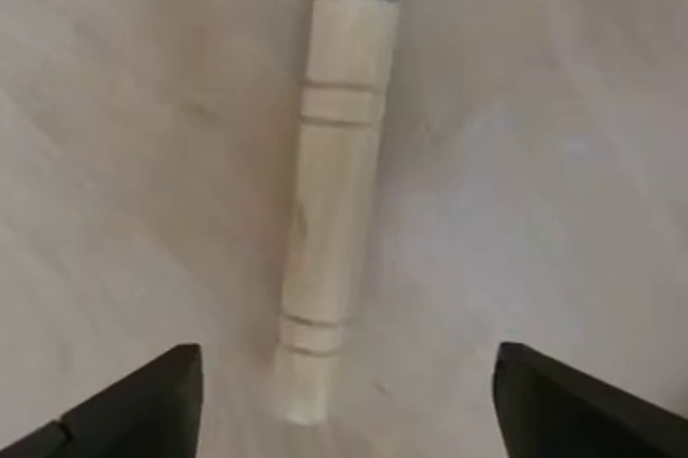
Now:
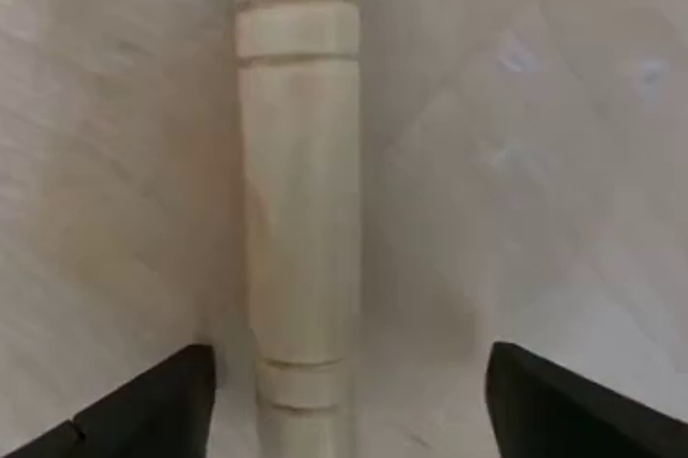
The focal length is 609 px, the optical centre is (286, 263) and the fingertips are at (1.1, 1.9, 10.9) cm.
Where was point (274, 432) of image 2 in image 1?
[286, 364]
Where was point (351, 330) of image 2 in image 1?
[352, 304]
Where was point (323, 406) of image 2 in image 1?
[324, 351]
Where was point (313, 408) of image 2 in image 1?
[317, 351]
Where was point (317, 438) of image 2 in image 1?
[316, 372]
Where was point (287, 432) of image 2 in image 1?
[295, 366]
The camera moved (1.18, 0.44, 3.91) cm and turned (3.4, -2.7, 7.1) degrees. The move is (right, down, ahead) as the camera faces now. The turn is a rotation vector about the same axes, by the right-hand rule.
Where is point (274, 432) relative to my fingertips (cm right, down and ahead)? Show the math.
Same point in image 1: (286, 364)
Lens distortion: small
Without the rotation = (286, 364) rotated by (-3.4, 2.7, -7.1) degrees = (330, 399)
Parallax in x = 330 − 274 = 56 px
Pixels from centre = 330 − 286 = 44 px
Depth = (focal length × move right − pixels from centre × move ahead) ÷ parallax = (609 × 1.18 − 44 × 3.91) ÷ 56 = (718.62 − 172.04) ÷ 56 = 546.58 ÷ 56 = 9.8 cm
Right of the camera = (x − centre x) × depth ÷ focal length = (274 − 286) × 9.8 ÷ 609 = -0.2 cm
Down from the camera = (y − centre y) × depth ÷ focal length = (432 − 263) × 9.8 ÷ 609 = 2.7 cm
From the fingertips = (right, down, depth) − fingertips = (-0.2, 2.7, 9.8) − (1.1, 1.9, 10.9) = (-1.3, 0.8, -1.1) cm
Between the fingers? yes
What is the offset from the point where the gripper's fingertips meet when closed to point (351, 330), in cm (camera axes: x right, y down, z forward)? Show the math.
Same point in image 1: (352, 304)
Lens distortion: small
Without the rotation = (352, 304) rotated by (-3.4, 2.7, -7.1) degrees = (388, 330)
Parallax in x = 388 − 351 = 37 px
Pixels from centre = 388 − 286 = 102 px
Depth = (focal length × move right − pixels from centre × move ahead) ÷ parallax = (609 × 1.18 − 102 × 3.91) ÷ 37 = (718.62 − 398.82) ÷ 37 = 319.8 ÷ 37 = 8.6 cm
Right of the camera = (x − centre x) × depth ÷ focal length = (351 − 286) × 8.6 ÷ 609 = 0.9 cm
Down from the camera = (y − centre y) × depth ÷ focal length = (330 − 263) × 8.6 ÷ 609 = 0.9 cm
From the fingertips = (right, down, depth) − fingertips = (0.9, 0.9, 8.6) − (1.1, 1.9, 10.9) = (-0.2, -1.0, -2.3) cm
Between the fingers? maybe
